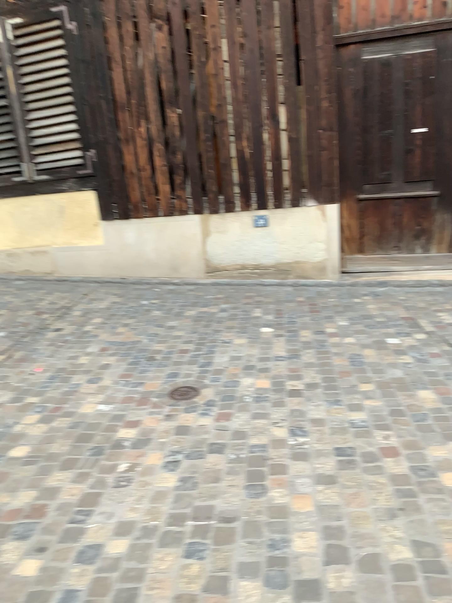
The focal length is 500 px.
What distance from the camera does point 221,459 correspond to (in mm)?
2350

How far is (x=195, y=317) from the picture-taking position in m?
4.36

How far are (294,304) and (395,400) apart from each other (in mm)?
1948

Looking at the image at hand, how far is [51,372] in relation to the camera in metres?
3.46

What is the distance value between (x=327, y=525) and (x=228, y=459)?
23.7 inches

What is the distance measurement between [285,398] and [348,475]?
2.53ft

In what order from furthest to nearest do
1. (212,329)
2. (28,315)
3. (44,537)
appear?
(28,315), (212,329), (44,537)

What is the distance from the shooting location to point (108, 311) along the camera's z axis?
4652 mm

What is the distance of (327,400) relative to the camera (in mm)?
2791

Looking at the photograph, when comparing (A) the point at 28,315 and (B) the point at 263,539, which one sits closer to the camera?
(B) the point at 263,539

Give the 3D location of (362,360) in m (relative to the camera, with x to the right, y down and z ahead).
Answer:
(0.88, 0.39, 3.26)

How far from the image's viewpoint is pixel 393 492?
2018 millimetres

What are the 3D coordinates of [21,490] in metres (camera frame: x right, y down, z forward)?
(-0.93, 0.86, 2.27)

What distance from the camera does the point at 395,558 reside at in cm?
171

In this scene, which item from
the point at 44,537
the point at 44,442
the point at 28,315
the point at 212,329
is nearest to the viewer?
the point at 44,537

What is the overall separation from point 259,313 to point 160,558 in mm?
2755

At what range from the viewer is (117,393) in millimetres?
3098

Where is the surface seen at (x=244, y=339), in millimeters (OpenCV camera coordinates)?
(136, 299, 3811)

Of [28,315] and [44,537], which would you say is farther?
[28,315]

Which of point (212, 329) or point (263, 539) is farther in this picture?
point (212, 329)

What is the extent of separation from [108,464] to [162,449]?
26 cm

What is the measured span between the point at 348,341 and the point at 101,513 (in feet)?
7.05

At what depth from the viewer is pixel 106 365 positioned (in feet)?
11.5
